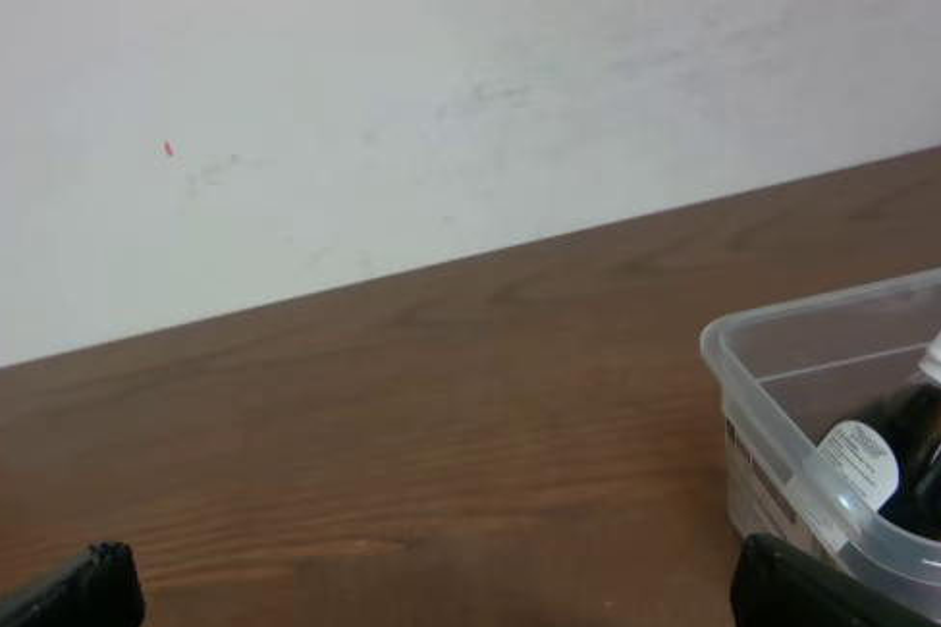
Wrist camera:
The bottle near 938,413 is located 20 centimeters from the end effector's fingertips.
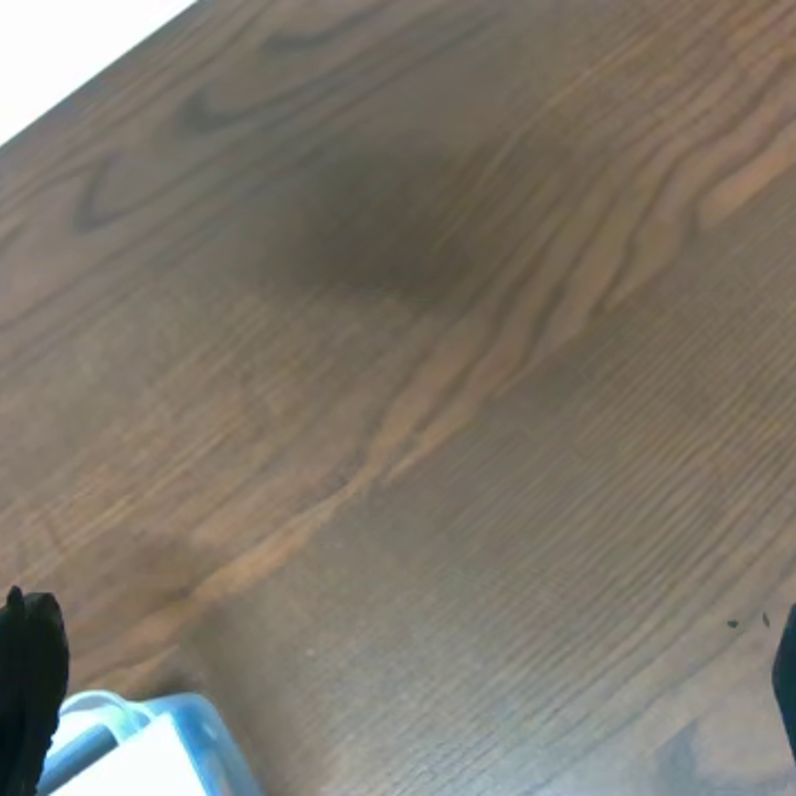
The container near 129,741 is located 31 centimeters from the end effector's fingertips.
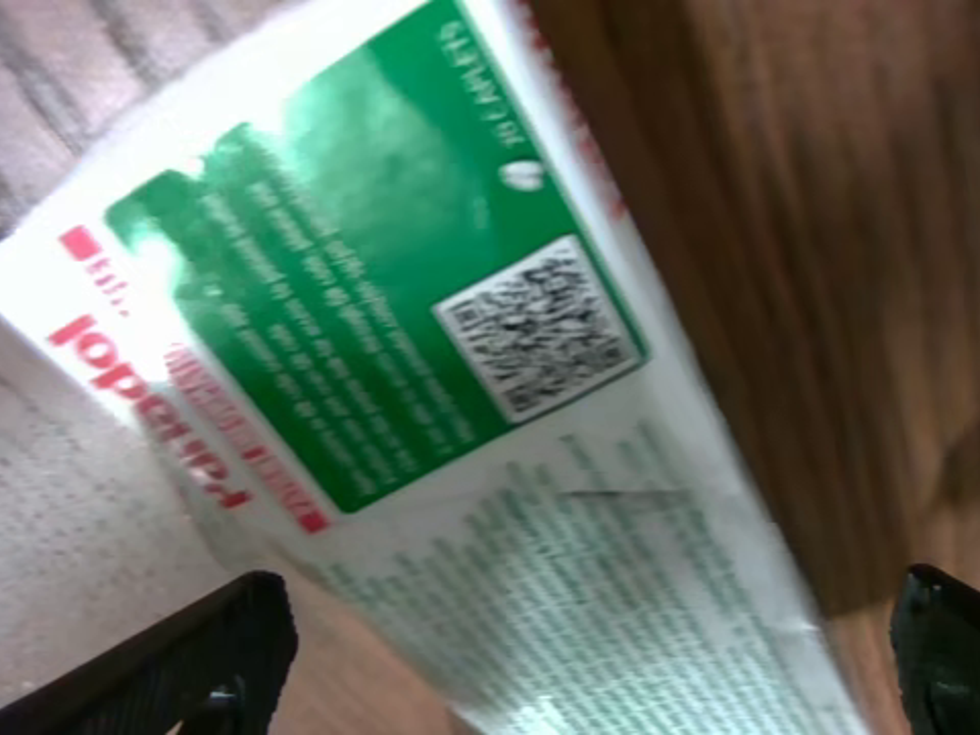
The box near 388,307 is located 6 centimeters from the end effector's fingertips.
